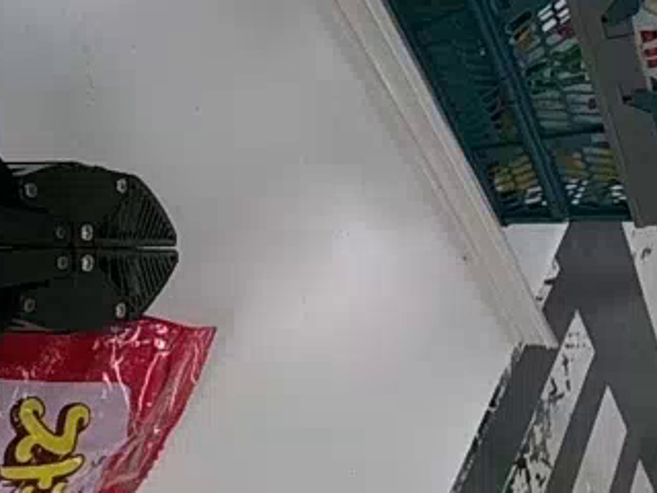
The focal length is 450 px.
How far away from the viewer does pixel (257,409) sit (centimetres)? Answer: ~28.1 centimetres.
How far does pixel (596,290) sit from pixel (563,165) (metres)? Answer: ~2.689 metres.
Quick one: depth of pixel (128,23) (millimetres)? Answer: ~226 millimetres.
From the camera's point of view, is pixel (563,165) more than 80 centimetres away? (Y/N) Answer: N.
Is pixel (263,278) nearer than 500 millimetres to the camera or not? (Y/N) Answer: Y.
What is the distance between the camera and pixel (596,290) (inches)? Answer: ~104.6 inches.
